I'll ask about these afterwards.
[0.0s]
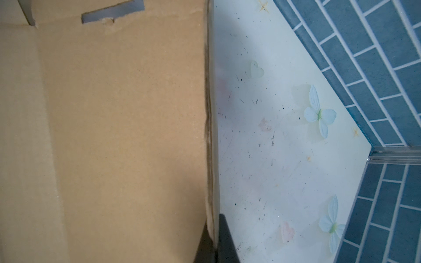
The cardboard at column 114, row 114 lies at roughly 0.113 m from the camera.
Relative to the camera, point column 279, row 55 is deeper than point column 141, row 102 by 0.210 m.
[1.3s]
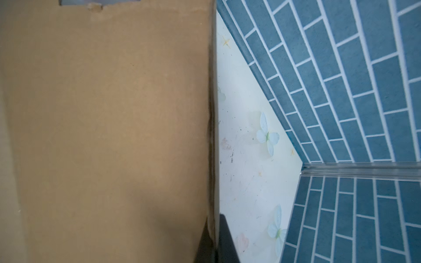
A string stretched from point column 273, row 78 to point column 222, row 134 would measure 0.248 m.
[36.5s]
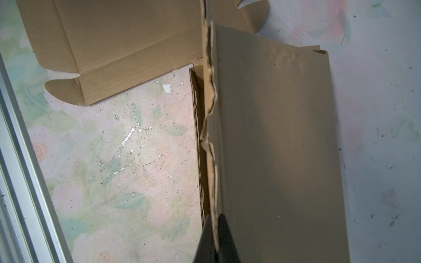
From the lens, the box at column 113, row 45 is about 0.233 m away.
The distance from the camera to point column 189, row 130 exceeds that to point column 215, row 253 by 0.164 m.
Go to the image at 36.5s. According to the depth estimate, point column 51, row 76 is 0.234 m from the camera.
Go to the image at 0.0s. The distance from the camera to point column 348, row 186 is 0.371 m.
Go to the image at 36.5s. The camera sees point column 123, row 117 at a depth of 0.233 m.
